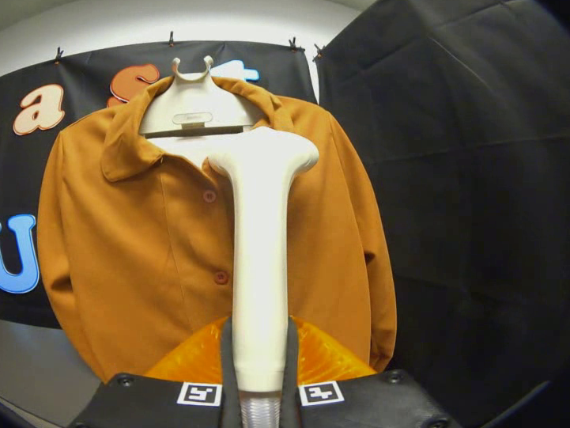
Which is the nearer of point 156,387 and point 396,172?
point 156,387

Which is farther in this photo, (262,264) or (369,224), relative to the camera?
(369,224)

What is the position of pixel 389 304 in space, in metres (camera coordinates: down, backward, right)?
(0.157, -0.351, 0.161)

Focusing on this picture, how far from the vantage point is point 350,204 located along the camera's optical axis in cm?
32.9

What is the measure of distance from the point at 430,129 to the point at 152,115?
2.158 ft

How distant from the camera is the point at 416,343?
2.042 ft

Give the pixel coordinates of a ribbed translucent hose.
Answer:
[262,426]

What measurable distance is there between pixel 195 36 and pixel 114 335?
1250mm

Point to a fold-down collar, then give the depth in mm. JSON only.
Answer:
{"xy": [129, 152], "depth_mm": 229}

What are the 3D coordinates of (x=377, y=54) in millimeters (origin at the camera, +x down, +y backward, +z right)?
(-628, -698, 341)

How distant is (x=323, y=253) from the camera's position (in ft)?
0.980

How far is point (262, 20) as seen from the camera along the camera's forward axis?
1.014 m

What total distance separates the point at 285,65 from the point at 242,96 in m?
0.914

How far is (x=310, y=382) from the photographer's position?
0.249 ft

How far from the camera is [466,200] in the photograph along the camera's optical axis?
0.517m

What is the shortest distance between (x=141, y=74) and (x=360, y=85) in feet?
2.714

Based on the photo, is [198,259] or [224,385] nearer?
[224,385]

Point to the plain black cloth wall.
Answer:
(485, 173)

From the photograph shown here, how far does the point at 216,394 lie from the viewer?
60mm

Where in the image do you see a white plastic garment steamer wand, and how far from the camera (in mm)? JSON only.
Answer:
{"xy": [259, 244], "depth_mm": 138}

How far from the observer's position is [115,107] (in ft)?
0.858
